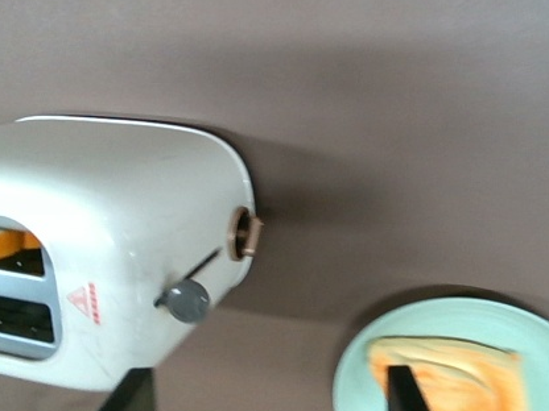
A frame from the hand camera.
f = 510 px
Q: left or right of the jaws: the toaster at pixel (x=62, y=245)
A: left
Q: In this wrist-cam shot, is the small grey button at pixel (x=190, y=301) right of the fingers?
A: No
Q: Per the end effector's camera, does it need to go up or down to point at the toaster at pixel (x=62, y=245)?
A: up
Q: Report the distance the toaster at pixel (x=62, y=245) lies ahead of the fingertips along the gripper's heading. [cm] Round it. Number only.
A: 10
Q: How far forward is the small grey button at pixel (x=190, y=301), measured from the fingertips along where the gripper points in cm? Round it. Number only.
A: 11
